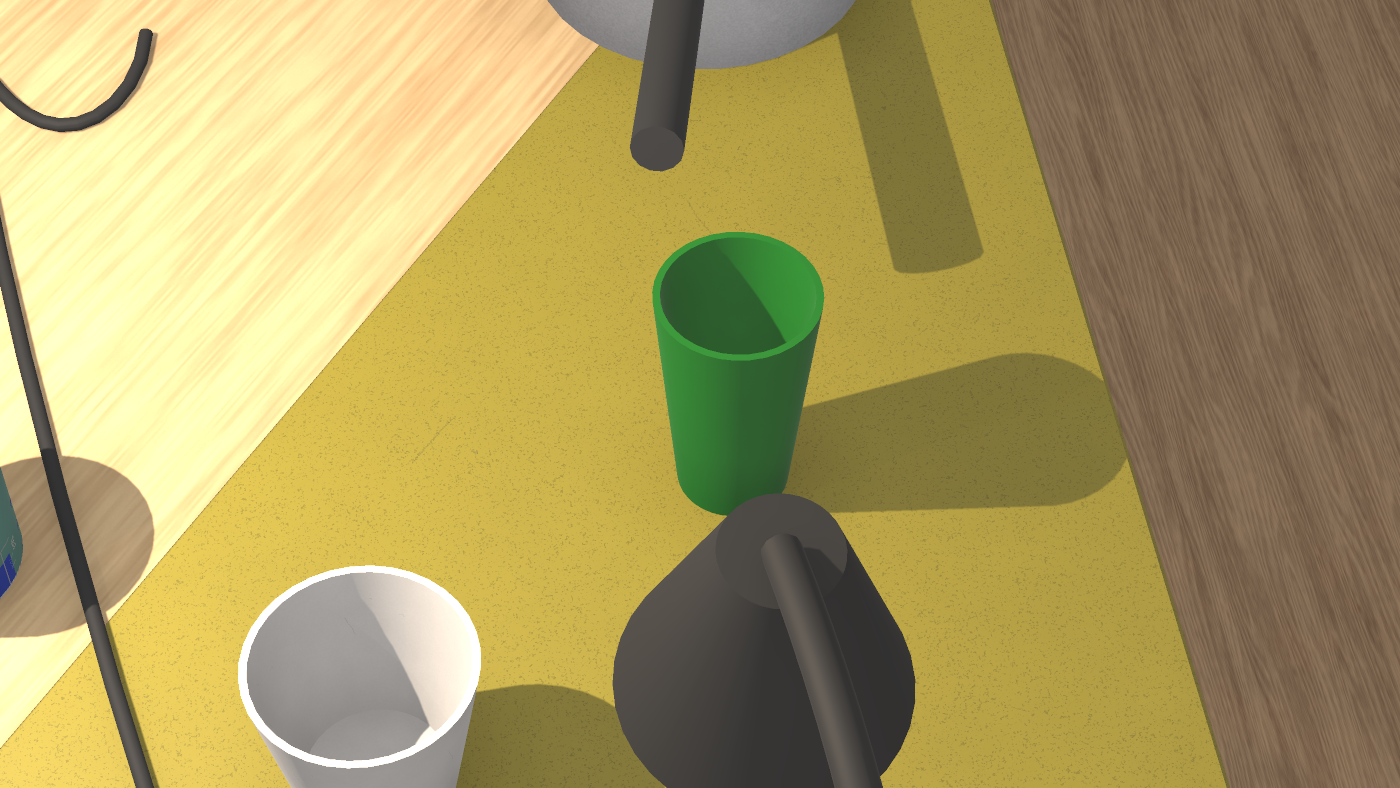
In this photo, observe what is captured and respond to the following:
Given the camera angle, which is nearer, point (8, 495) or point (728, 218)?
point (8, 495)

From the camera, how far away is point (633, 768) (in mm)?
1024

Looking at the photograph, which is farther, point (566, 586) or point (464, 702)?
point (566, 586)

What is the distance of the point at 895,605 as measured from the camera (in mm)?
1073

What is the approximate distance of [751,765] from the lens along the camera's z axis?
84.0cm

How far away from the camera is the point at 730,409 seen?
40.78 inches

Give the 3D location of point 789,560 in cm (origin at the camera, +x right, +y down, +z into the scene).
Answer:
(2.7, 4.9, 79.3)

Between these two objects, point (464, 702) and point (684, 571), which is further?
point (464, 702)

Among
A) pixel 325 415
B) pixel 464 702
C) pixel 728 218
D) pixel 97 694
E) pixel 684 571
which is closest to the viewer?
pixel 684 571

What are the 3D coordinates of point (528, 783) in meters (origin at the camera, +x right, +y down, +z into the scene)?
(-0.065, 0.149, 1.019)

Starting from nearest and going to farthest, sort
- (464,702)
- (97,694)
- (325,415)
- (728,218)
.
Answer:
(464,702), (97,694), (325,415), (728,218)

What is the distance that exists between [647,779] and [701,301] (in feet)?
0.63

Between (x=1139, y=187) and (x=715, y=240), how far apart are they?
1.52 meters

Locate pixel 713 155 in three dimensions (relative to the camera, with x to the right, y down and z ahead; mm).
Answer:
(6, -110, 1232)

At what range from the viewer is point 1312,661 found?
7.115 ft

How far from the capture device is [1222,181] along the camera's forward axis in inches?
98.88

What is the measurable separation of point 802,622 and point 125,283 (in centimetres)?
50.8

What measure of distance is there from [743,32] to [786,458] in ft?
0.85

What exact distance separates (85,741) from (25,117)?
13.50 inches

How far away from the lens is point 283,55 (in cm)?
127.1

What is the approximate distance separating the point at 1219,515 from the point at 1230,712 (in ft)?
0.65

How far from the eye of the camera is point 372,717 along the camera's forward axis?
1032 millimetres

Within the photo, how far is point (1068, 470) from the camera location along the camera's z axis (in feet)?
3.67
